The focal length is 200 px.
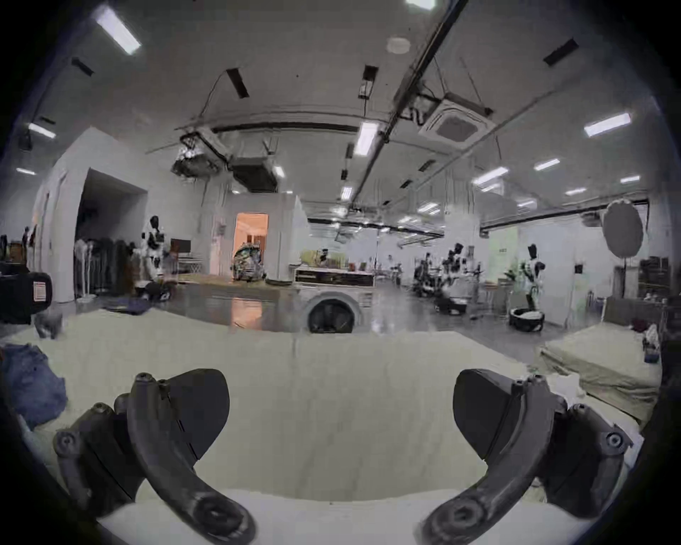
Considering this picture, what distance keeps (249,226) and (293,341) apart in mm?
6336

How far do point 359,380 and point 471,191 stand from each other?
7734 mm

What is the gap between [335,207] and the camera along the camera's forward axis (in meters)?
7.273

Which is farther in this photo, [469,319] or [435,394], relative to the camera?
[469,319]

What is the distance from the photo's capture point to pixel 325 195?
7.490 m

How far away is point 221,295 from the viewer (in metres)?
1.227

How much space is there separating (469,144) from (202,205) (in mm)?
7101

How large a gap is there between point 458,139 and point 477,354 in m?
3.675

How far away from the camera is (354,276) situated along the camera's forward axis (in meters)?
1.458

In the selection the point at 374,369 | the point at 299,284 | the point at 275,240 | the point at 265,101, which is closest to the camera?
the point at 374,369

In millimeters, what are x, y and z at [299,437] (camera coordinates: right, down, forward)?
(-78, 316, 297)

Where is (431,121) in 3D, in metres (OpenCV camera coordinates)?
(1.447, -2.418, 2.407)

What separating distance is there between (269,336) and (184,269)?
17.564 ft

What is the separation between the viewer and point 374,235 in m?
7.348

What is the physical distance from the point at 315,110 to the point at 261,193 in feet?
11.611

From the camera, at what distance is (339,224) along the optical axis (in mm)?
7297

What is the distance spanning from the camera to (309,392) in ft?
1.480

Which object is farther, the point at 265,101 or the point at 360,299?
the point at 265,101

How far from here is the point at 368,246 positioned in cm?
736.1

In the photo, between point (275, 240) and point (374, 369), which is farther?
point (275, 240)

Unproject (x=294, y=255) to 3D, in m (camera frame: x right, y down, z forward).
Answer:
(-1.587, -0.598, 6.782)

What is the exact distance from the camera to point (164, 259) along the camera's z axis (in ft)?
13.192

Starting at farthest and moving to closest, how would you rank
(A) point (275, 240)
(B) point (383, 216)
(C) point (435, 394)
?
(B) point (383, 216) > (A) point (275, 240) > (C) point (435, 394)
